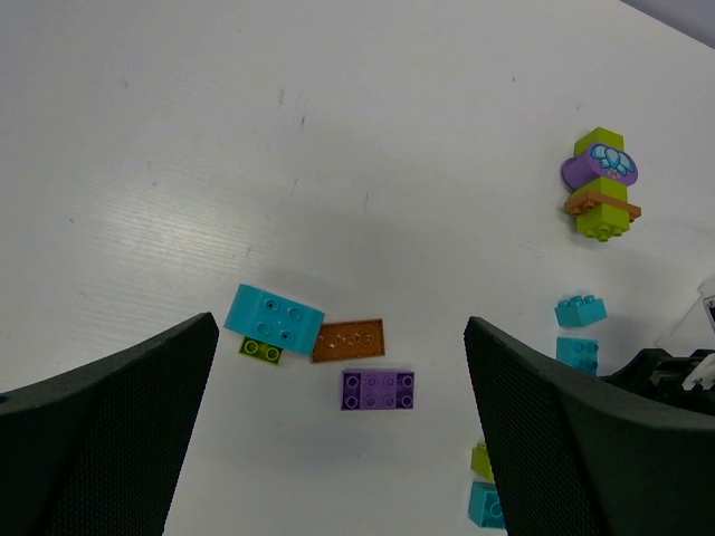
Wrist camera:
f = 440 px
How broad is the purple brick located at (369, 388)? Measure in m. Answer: I'd say 0.032 m.
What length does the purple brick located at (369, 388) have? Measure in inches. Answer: Probably 2.4 in.
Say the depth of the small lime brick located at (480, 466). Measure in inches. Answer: 15.4 in, roughly.
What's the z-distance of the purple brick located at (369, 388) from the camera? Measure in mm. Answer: About 359 mm from the camera.
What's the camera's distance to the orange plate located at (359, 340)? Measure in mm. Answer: Depth: 367 mm.
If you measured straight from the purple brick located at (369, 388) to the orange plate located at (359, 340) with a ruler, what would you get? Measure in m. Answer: I'd say 0.040 m.
